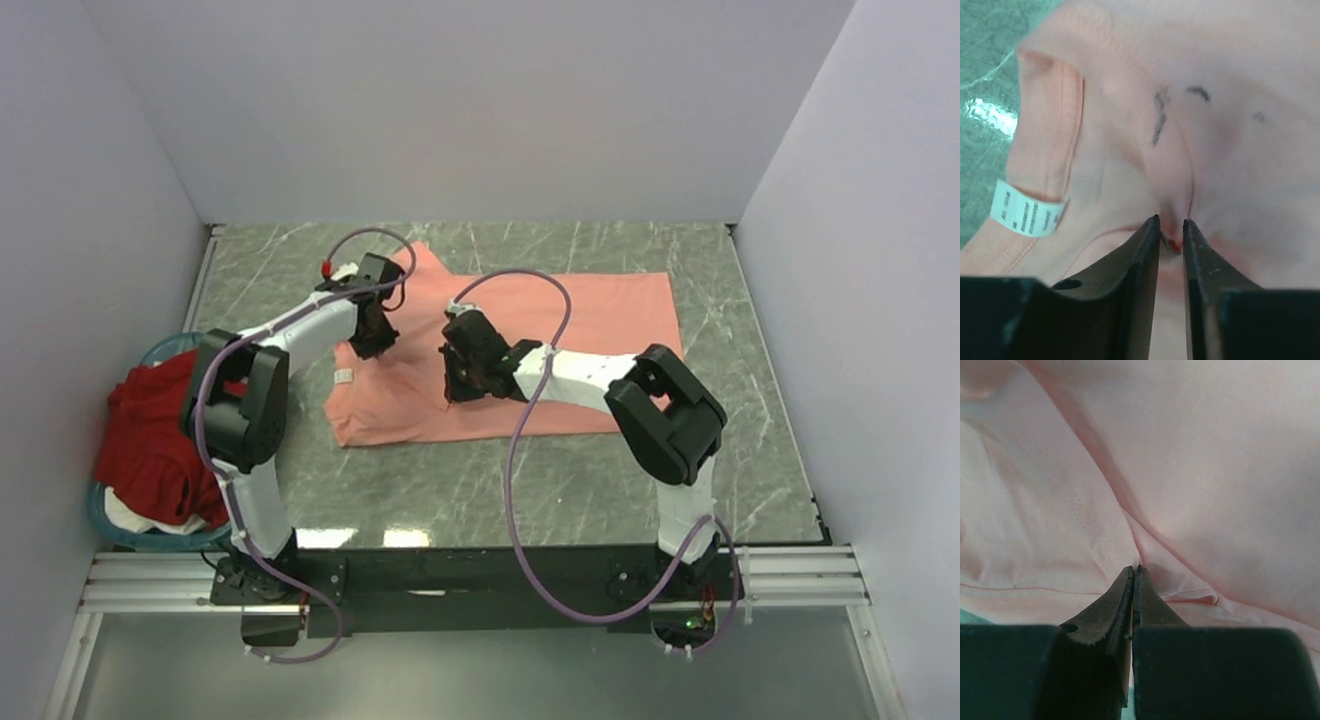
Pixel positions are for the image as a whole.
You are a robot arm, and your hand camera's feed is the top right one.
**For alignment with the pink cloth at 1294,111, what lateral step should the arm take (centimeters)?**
Right by 6.2 cm

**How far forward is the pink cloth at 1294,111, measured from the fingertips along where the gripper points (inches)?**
2.2 in

